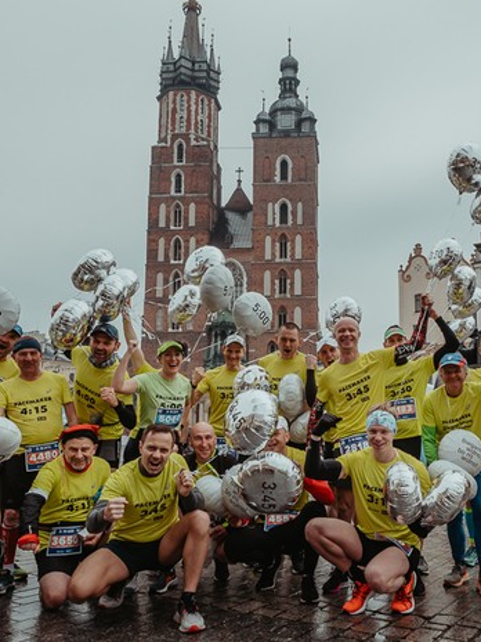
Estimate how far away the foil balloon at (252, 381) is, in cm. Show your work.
Edge pixels: (232, 384), (271, 384)
Physical size ≈ 34.3 cm
Apparent size = 271 - 232 = 39 px
Focal length ≈ 660 px
Depth = focal length · physical size / apparent size = 660 · 34.3 / 39 = 580.5 cm
